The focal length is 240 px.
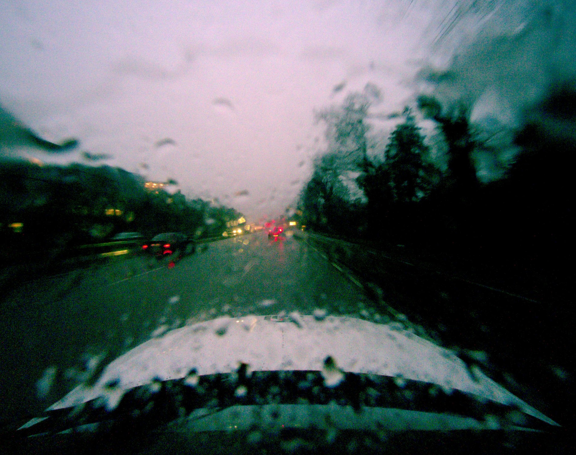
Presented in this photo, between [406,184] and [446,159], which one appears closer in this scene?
[446,159]

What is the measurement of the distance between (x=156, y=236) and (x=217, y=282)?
23.4 feet

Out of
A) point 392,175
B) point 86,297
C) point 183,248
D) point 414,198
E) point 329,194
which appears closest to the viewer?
point 86,297

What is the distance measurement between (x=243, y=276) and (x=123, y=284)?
3.49 metres

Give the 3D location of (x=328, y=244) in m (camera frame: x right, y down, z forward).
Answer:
(3.02, 1.23, 18.08)

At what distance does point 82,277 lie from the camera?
7.51 metres

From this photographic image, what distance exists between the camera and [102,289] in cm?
626

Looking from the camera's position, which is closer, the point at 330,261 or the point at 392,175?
the point at 330,261

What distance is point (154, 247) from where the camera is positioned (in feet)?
38.4

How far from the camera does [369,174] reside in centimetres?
3113

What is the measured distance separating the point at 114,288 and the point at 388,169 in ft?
106

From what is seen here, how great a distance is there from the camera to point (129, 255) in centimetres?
1144

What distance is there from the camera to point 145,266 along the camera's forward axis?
37.8 feet

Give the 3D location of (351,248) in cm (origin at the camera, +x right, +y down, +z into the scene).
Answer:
(379, 124, 1475)

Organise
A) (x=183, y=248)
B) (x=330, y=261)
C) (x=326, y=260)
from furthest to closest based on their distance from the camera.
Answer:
(x=183, y=248)
(x=326, y=260)
(x=330, y=261)

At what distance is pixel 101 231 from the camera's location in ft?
123

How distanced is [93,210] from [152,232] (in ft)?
104

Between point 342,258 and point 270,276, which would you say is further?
point 342,258

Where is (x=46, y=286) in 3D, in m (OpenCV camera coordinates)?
(-6.85, 1.67, 6.68)

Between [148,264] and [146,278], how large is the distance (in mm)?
4415

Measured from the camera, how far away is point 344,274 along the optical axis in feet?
25.8

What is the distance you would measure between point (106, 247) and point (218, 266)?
27.0 ft

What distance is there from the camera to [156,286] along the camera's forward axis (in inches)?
250
